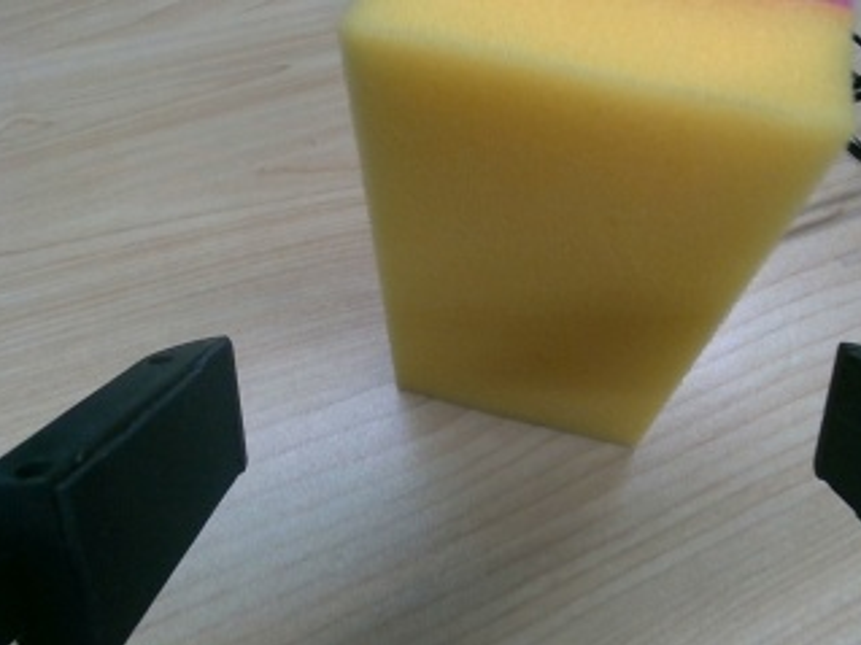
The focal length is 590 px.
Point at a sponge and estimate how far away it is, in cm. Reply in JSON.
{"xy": [603, 141], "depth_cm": 8.3}
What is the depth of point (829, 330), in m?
0.187
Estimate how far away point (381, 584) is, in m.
0.143
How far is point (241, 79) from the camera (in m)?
0.240
